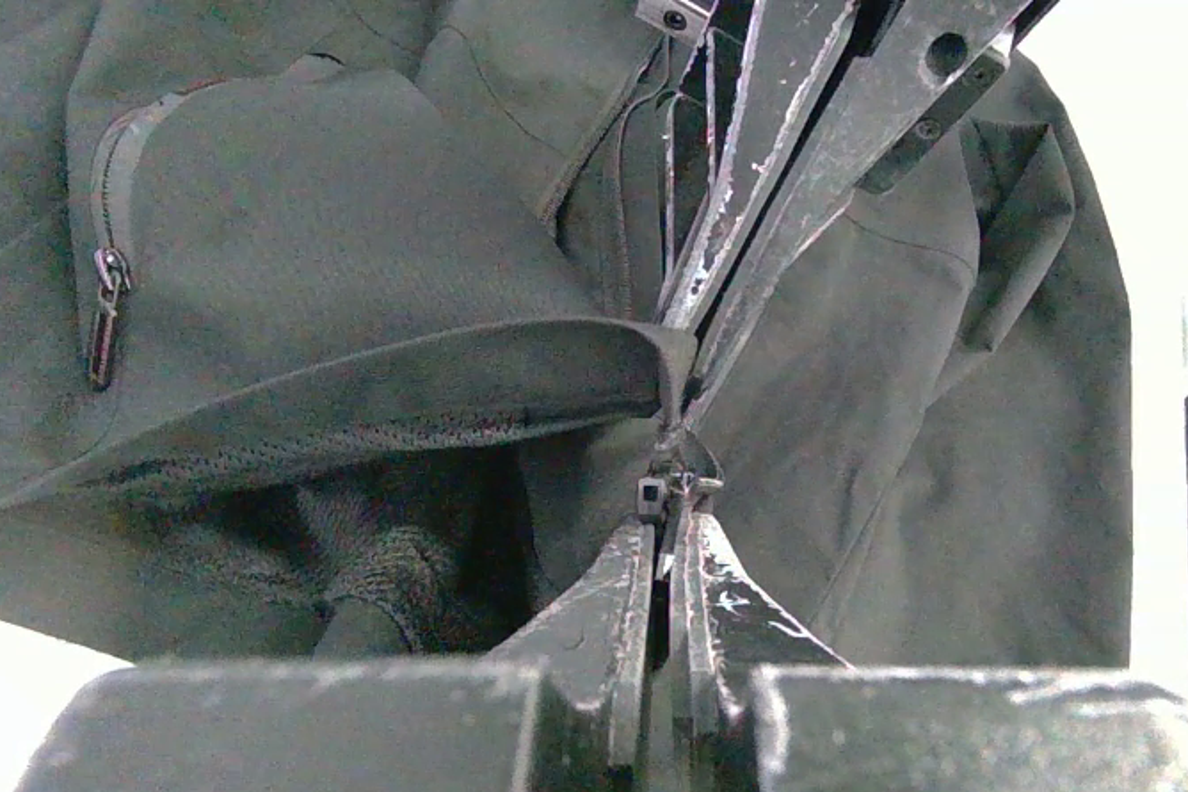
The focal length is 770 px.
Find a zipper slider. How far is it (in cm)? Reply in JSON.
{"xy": [112, 271], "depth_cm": 21.2}
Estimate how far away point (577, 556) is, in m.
0.190
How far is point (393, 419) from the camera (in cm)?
16.9
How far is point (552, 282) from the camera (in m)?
0.231
